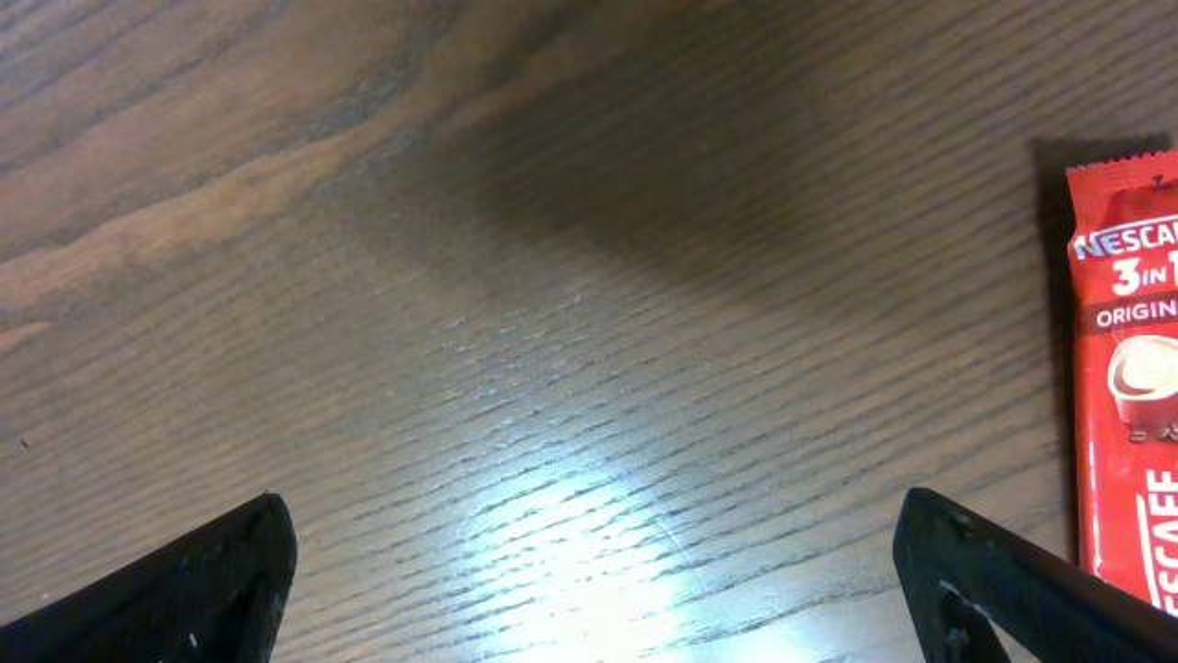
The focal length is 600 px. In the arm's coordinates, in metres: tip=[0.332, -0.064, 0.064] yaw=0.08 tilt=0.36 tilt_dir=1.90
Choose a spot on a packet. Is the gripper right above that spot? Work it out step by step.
Packet: at (1123, 249)
Spot straight below the gripper: (608, 431)
Error right in the picture ≈ 0.122 m
Error up in the picture ≈ 0.051 m
Picture right, in the arm's axes = (cos(yaw), sin(yaw)) = (cos(0.08), sin(0.08)) = (0.997, 0.080)
Picture up, in the arm's axes = (-sin(yaw), cos(yaw)) = (-0.080, 0.997)
Move = error right × picture right + error up × picture up = 0.122 × (0.997, 0.080) + 0.051 × (-0.080, 0.997) = (0.118, 0.061) m
New position = tip + move = (0.332, -0.064) + (0.118, 0.061) = (0.450, -0.003) m
Distance to move = √(0.118² + 0.061²) = 0.133 m
Lined up (within 0.02 m)? 0.133 ≥ 0.02, so no
